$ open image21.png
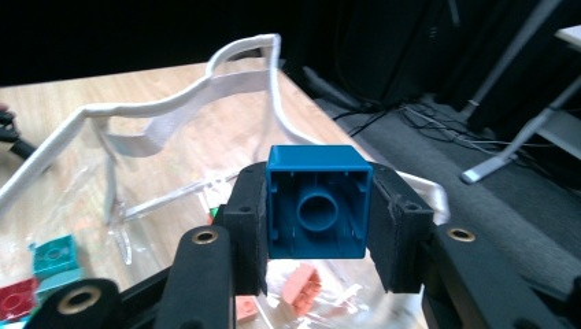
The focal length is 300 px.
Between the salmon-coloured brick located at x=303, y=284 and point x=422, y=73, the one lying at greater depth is point x=422, y=73.
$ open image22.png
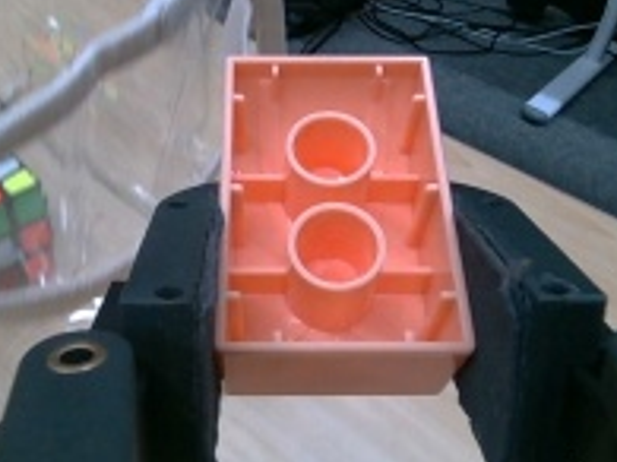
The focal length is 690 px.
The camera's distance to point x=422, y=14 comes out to 6 ft.
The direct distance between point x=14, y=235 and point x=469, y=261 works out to 1 ft.
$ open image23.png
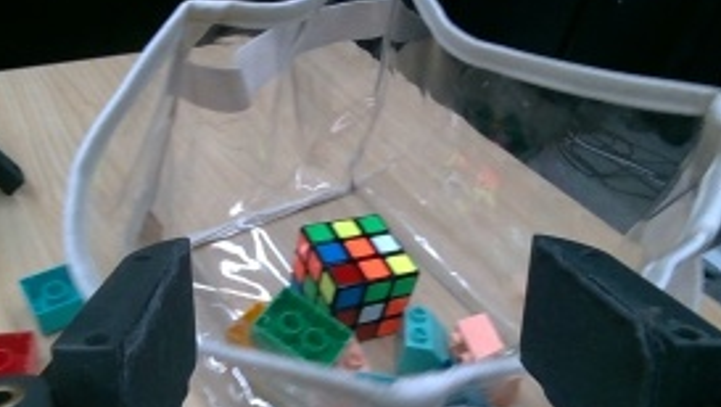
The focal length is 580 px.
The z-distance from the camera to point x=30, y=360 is 1 ft.
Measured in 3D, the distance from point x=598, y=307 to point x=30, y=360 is 1 ft.
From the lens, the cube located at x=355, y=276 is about 1 ft away.
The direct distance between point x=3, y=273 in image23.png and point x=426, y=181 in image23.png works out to 1 ft.
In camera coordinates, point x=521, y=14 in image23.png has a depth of 5 ft.
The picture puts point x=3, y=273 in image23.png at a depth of 1 ft.
